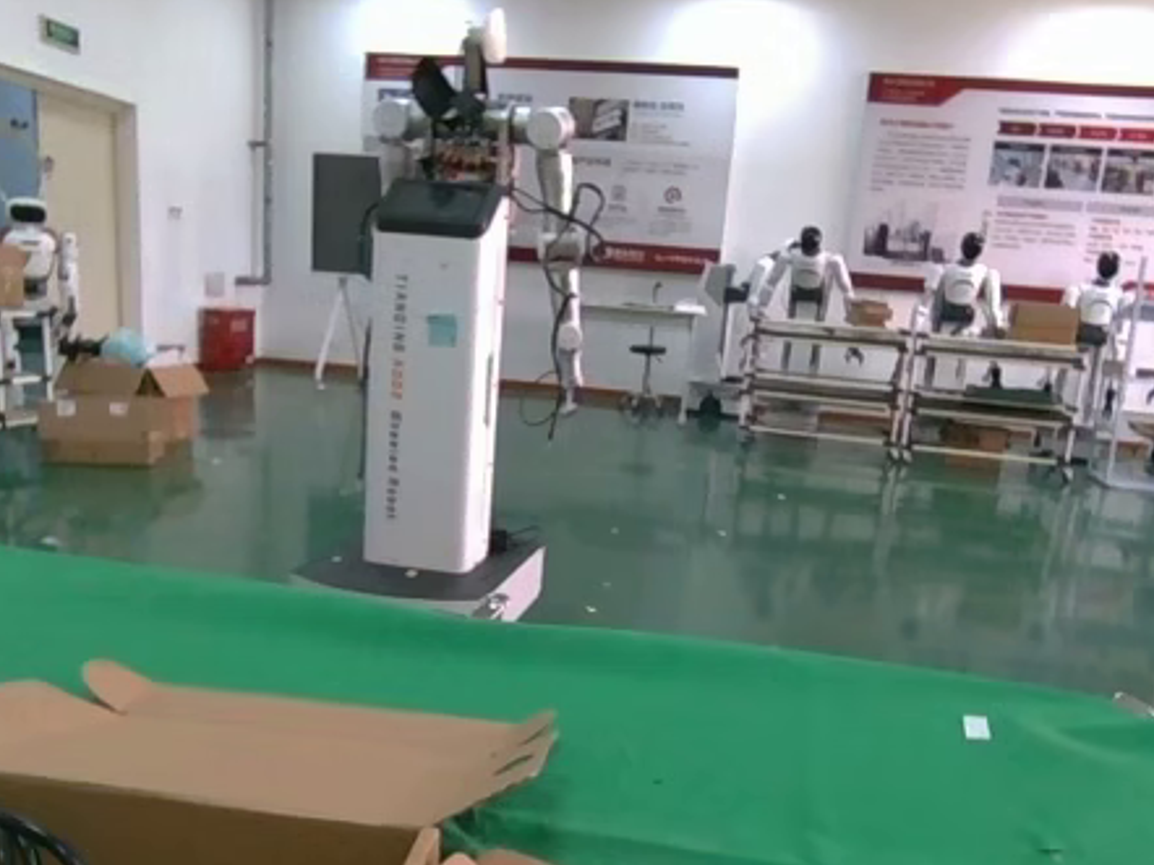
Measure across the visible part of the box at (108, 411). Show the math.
Real size ≈ 70.3 cm
Endpoints: (40, 411), (194, 411)
Size in the image = 194 - 40 = 154 px
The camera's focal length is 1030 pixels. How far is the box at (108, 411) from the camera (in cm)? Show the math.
Depth = focal length × real size / size in the image = 1030 × 70.3 / 154 = 470.2 cm
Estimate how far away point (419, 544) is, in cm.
264.8
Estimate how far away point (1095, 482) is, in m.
5.621
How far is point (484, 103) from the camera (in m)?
2.536
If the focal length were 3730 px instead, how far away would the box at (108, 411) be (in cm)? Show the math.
Depth = focal length × real size / size in the image = 3730 × 70.3 / 154 = 1702.7 cm
